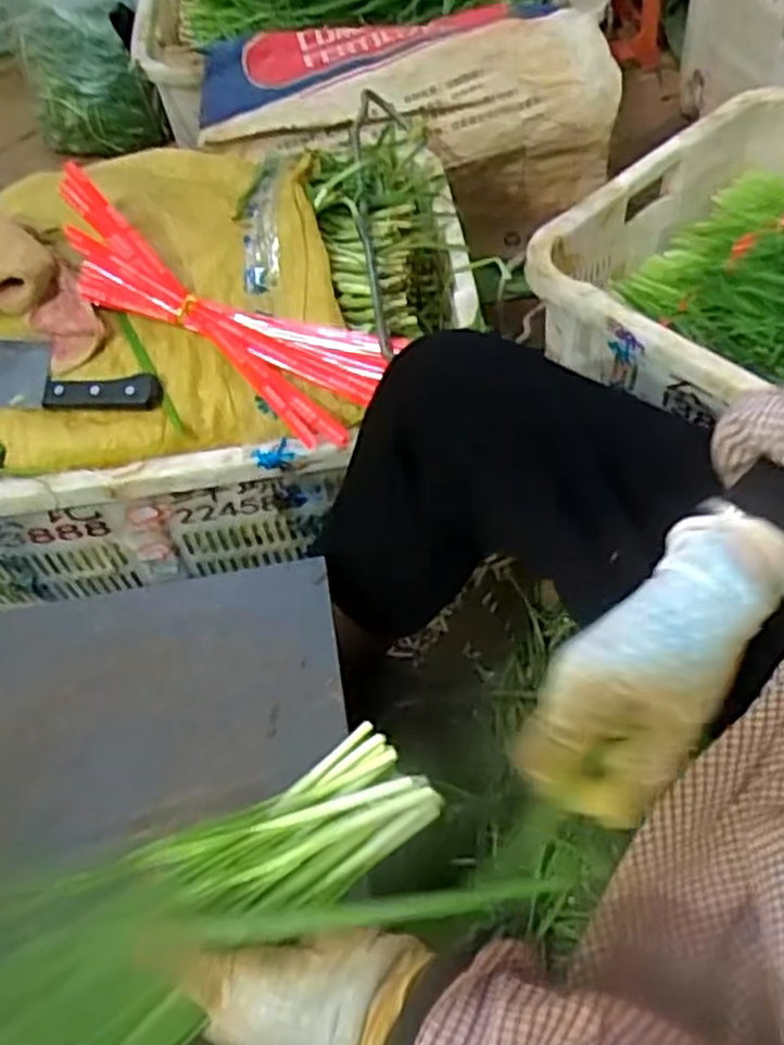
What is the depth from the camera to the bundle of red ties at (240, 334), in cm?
68.6
